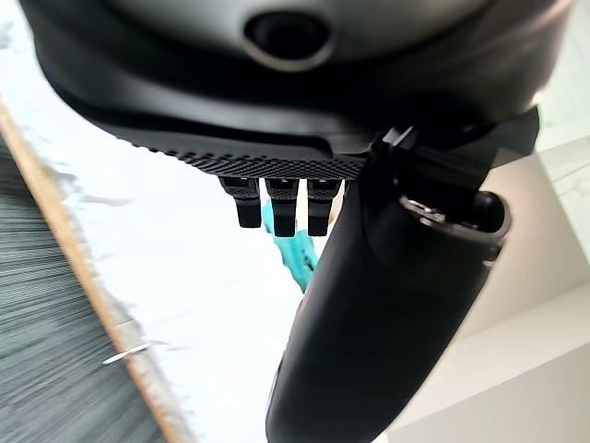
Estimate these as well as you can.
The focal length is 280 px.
Of the spot at <239, 146> and the spot at <241, 363>, the one nearer the lens is the spot at <239, 146>.
The spot at <290, 367> is at a depth of 91 mm.
The depth at the spot at <54, 69> is 53 mm.
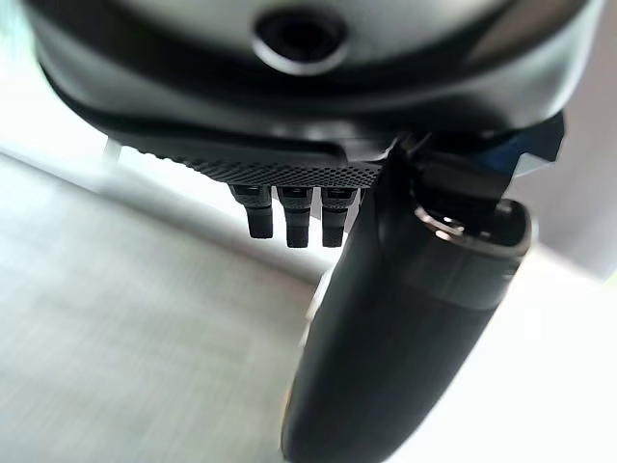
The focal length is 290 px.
Of the spot at <91, 342> and the spot at <393, 442>, the one nearer the lens is the spot at <393, 442>.
The spot at <142, 306> is at a depth of 694 mm.
The depth at the spot at <172, 258> is 837 mm.
